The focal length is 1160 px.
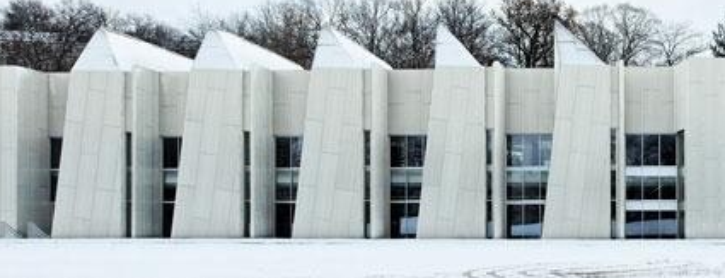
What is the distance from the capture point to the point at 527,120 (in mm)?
55900

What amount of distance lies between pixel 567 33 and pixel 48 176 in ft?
90.1

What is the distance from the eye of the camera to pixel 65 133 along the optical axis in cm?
5889

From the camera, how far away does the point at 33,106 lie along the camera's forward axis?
200 ft

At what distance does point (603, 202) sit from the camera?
5283cm

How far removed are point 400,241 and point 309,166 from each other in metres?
6.54

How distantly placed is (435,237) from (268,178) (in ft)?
30.4

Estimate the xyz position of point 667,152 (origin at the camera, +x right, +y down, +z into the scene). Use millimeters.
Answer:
(14766, 699, 54846)

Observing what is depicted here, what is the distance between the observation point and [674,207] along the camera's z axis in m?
54.3

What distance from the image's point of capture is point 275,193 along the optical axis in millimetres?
58771

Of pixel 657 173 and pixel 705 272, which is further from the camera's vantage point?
pixel 657 173

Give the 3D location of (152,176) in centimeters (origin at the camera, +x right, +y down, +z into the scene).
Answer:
(-1017, 182, 5928)

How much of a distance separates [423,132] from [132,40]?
17.1m

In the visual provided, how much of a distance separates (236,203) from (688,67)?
73.5 feet

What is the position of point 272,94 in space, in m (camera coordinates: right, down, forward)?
(-4.40, -2.21, 58.60)

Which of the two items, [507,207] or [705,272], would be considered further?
[507,207]

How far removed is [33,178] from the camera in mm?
60881

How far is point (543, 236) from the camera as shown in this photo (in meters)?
53.2

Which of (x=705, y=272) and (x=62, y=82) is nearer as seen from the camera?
(x=705, y=272)

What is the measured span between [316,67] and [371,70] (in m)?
2.73

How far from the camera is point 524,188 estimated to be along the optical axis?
5573 centimetres
